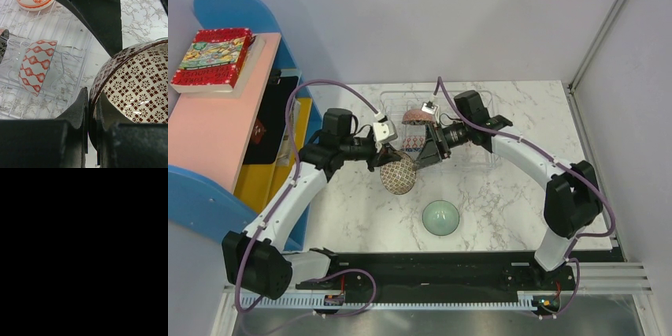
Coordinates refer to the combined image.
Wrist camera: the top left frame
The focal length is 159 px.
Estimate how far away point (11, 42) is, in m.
0.415
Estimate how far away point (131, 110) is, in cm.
16.8
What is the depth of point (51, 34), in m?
0.416
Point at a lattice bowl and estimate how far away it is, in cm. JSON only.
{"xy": [153, 87], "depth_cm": 16.7}
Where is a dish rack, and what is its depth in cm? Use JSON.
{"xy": [61, 22], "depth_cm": 42.4}
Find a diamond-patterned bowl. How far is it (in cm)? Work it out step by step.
Position in the image: (36, 69)
Edges: (27, 89), (43, 40)
Span in the image = sqrt((43 - 27)**2 + (89 - 40)**2) = 52 px
Actual span ~ 9.1 cm
Depth = focal length * actual span / span in the image = 159 * 9.1 / 52 = 27.8 cm
